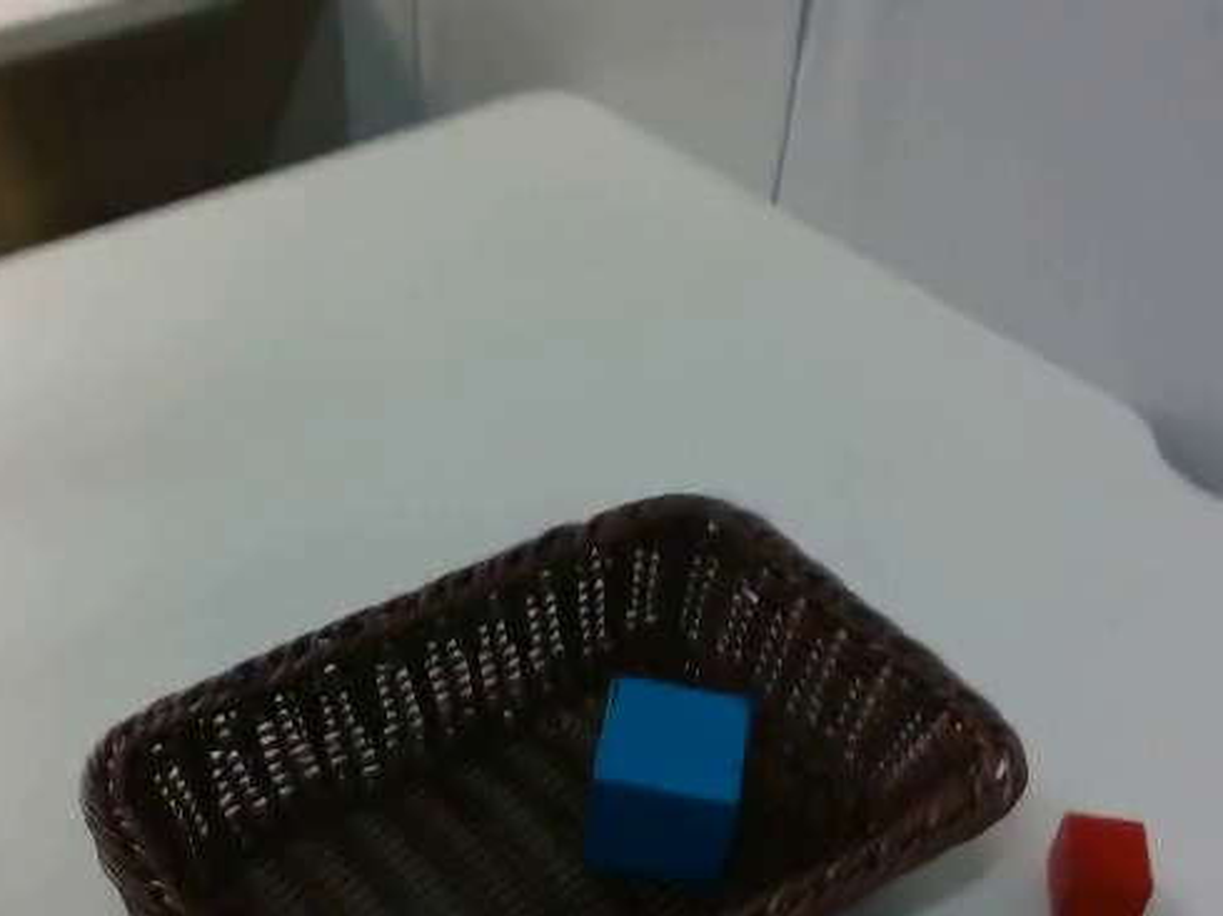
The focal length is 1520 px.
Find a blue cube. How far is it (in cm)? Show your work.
Position in the image: (670, 755)
Edge pixels: (651, 878), (682, 688)
Size in pixels = √((682 - 651)² + (878 - 688)²) = 193 px
Physical size ≈ 7.0 cm
Distance from the camera = focal length · physical size / size in pixels = 1520 · 7.0 / 193 = 55.1 cm
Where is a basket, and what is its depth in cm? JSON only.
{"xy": [370, 787], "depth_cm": 59.0}
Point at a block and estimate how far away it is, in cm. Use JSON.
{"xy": [1099, 867], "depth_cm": 54.1}
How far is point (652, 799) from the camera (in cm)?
52.3
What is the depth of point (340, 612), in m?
0.679
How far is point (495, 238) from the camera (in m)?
0.931
